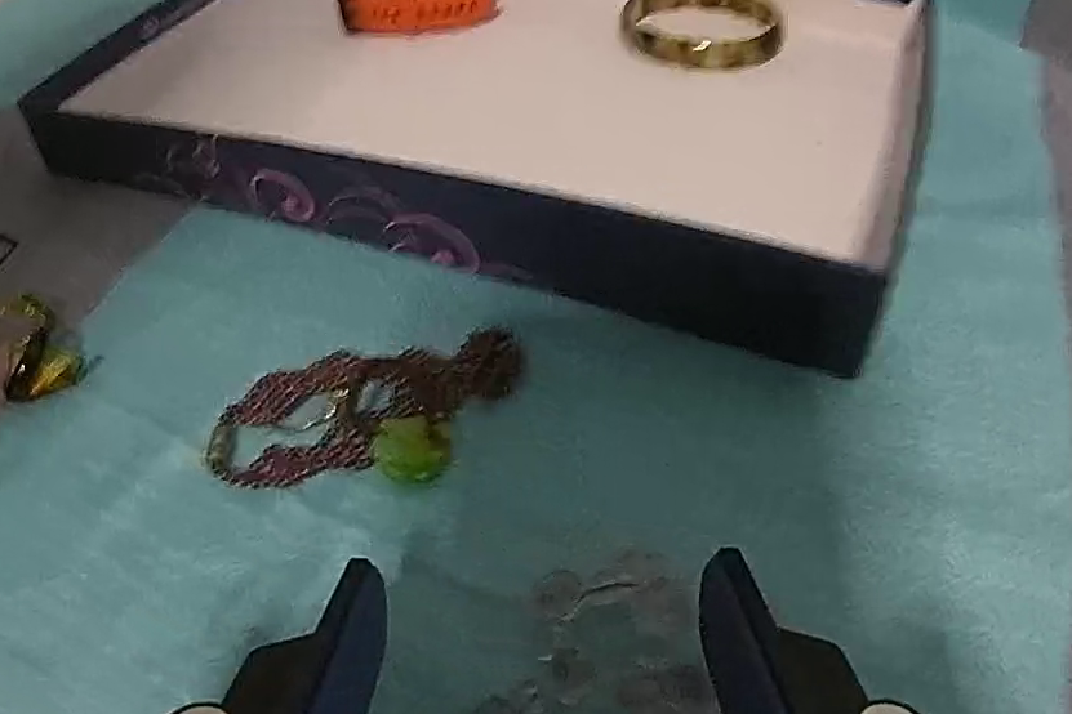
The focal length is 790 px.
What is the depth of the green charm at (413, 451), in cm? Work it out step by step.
Real size ~ 1.6 cm
Endpoints: (370, 451), (450, 451)
Apparent size = 450 - 370 = 80 px
Distance from the camera = focal length * real size / apparent size = 790 * 1.6 / 80 = 15.8 cm
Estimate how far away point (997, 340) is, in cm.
16.9
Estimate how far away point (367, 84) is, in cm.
26.6
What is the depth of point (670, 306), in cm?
17.3
